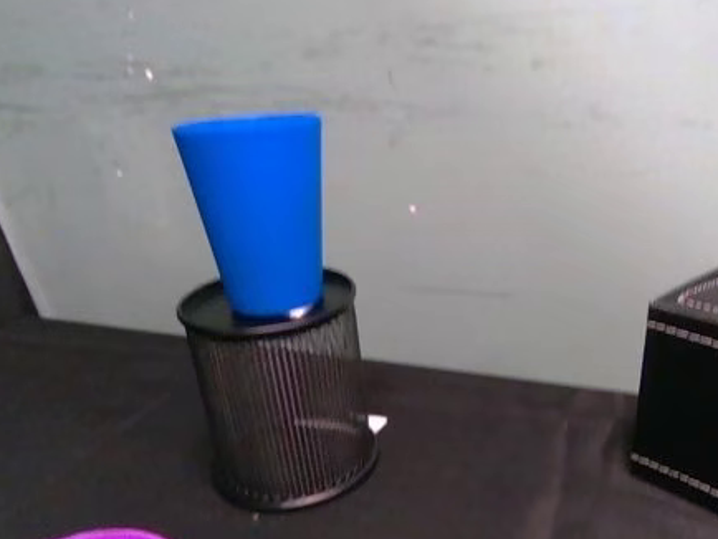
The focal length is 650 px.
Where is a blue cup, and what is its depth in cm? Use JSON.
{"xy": [253, 167], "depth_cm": 25.9}
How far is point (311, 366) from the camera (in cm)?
29.3
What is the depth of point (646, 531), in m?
0.29
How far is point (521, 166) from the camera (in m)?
0.63
